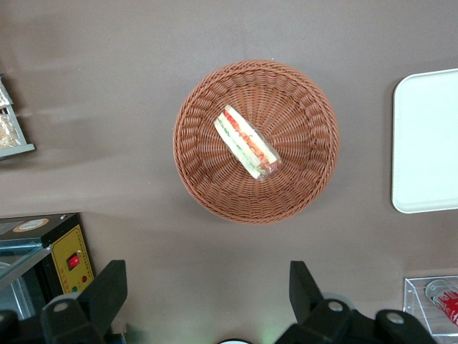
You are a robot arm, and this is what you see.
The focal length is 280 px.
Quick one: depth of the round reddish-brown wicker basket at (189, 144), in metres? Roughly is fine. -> 0.52 metres from the camera.
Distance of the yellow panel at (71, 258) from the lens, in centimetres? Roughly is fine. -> Depth: 56 centimetres.
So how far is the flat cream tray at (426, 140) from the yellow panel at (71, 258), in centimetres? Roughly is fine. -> About 74 centimetres apart.
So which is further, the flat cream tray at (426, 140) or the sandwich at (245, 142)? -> It's the flat cream tray.
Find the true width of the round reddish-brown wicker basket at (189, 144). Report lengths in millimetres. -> It's about 289 millimetres across.
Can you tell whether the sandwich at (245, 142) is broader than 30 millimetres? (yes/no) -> yes
